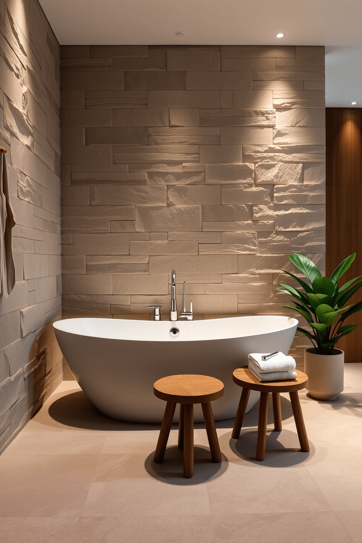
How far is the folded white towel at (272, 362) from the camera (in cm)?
226.6
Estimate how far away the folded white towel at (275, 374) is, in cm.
226.6
